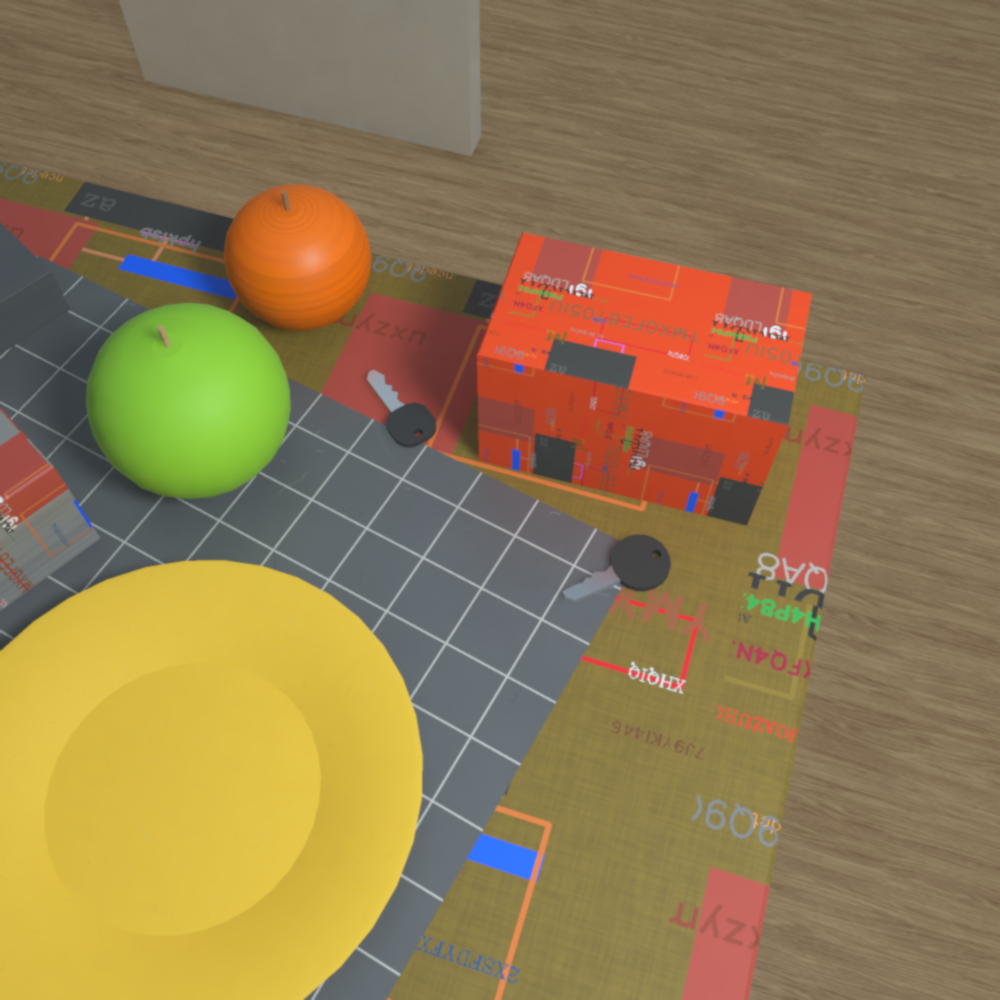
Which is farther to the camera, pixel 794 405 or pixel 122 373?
pixel 794 405

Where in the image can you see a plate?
[198, 788]

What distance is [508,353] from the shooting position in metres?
0.420

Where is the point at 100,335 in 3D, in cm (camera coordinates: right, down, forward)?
(-19.0, -7.8, 52.1)

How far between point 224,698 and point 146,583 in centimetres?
5.7

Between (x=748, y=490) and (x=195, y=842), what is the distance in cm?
25.3

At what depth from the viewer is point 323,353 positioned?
518 mm

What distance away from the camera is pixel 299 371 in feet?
1.680

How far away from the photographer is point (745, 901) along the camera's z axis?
1.290 ft

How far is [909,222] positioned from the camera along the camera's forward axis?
5.770 feet

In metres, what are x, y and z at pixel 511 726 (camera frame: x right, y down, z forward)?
(0.004, 0.088, 0.425)

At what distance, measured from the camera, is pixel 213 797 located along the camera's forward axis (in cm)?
40.6

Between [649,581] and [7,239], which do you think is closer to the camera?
[649,581]

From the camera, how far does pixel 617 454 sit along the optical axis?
0.452 m

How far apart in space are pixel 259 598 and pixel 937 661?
115.4 centimetres

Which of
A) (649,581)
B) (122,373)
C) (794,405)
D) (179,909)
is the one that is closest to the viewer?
(179,909)

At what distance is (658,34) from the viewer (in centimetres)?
199.2

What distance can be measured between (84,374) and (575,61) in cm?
164.8
